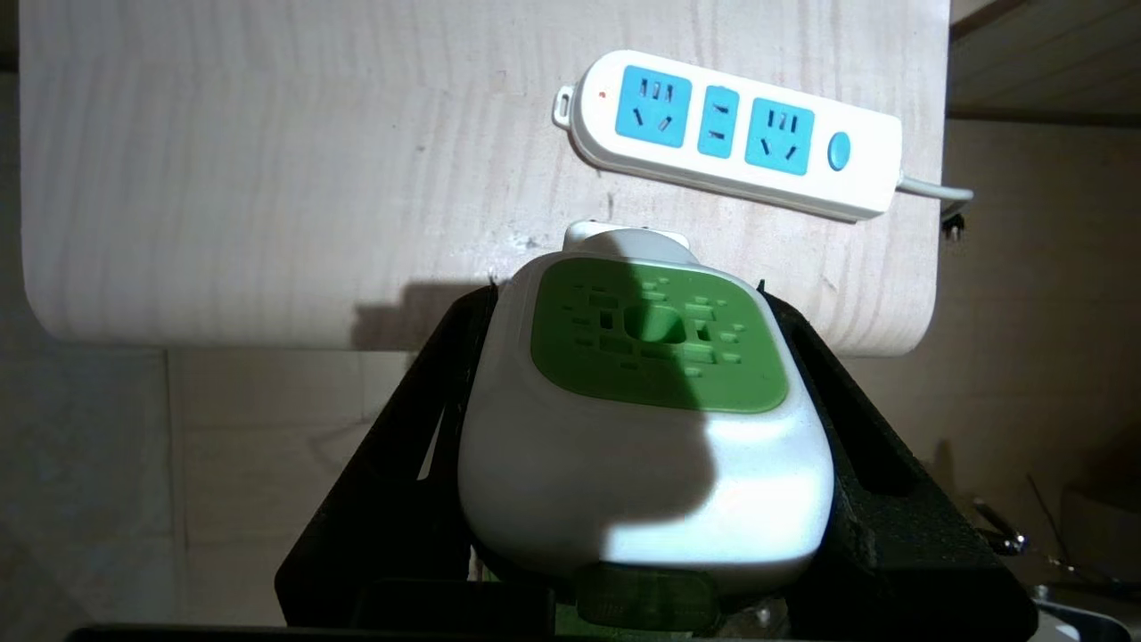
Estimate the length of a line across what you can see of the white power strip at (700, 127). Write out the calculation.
Actual size ≈ 17.8 cm
Edge pixels: (556, 96), (899, 170)
Apparent size = √((899 - 556)² + (170 - 96)²) = 351 px
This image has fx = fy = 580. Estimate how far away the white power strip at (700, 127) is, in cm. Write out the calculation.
Depth = focal length · actual size / apparent size = 580 · 17.8 / 351 = 29.4 cm
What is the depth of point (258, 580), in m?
1.049
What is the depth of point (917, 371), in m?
1.174
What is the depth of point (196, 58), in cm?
25.9
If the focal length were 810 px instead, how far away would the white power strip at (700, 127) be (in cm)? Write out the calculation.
Depth = focal length · actual size / apparent size = 810 · 17.8 / 351 = 41.1 cm
